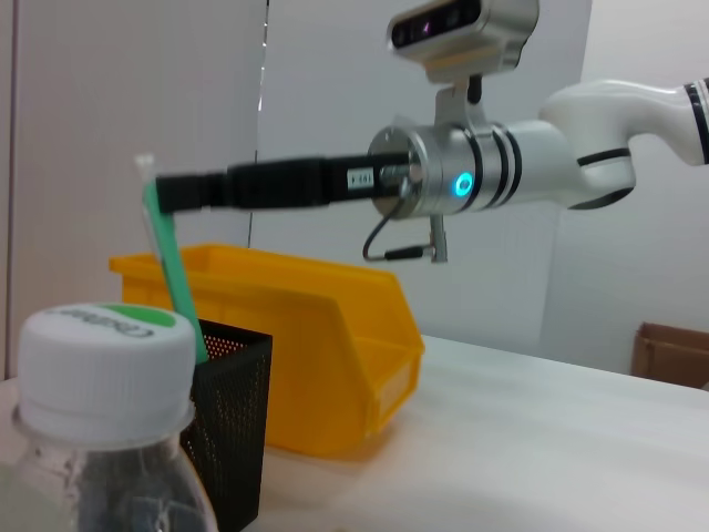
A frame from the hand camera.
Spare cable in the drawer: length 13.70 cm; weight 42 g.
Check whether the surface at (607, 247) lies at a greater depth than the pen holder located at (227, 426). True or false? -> True
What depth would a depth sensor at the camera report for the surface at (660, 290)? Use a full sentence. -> The depth of the surface at (660, 290) is 2.44 meters.
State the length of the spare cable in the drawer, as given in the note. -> 13.70 cm
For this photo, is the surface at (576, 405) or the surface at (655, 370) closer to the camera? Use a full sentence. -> Of the two, the surface at (576, 405) and the surface at (655, 370), the one nearest the camera is the surface at (576, 405).
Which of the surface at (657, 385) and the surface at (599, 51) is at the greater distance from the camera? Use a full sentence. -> Ranking the surface at (657, 385) and the surface at (599, 51) by depth, the farther comes out as the surface at (599, 51).
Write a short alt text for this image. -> A robot arm gripping a green object over a white table with a bottle and containers.
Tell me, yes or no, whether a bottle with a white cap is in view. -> Yes, it is.
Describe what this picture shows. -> A white robot arm with a black gripper holds a green, stick-like object at a black mesh container, with a yellow plastic bin behind it and a white-capped clear bottle in the foreground.
